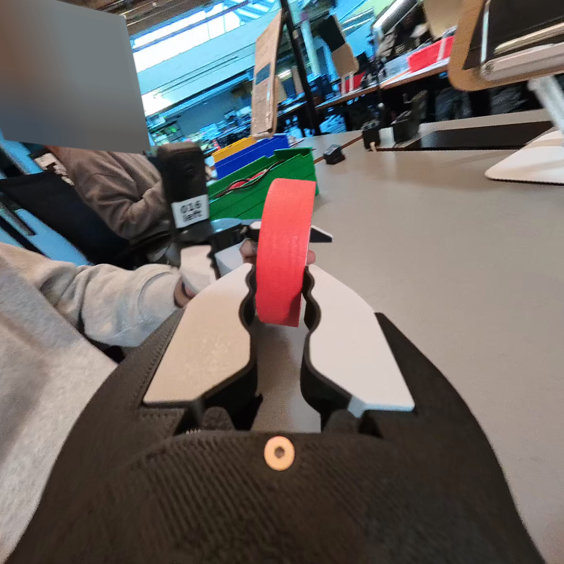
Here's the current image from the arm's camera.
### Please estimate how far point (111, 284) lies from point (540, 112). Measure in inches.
Roughly 31.9 inches

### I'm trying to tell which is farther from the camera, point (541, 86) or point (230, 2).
Point (230, 2)

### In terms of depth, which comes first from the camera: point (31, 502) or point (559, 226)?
Point (31, 502)

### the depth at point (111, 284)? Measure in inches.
Roughly 13.7 inches

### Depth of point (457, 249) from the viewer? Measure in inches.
Roughly 11.3 inches

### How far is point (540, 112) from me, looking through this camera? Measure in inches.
Roughly 18.7 inches

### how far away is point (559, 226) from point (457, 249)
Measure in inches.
Roughly 3.5 inches

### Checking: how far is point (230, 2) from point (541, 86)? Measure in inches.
Roughly 272.6 inches

